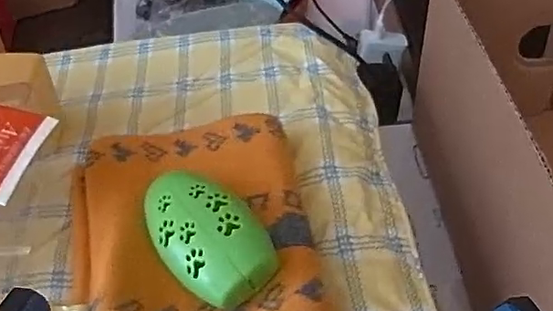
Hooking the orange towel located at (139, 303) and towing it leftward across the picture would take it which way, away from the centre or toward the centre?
away from the centre
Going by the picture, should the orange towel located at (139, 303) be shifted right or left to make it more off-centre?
left
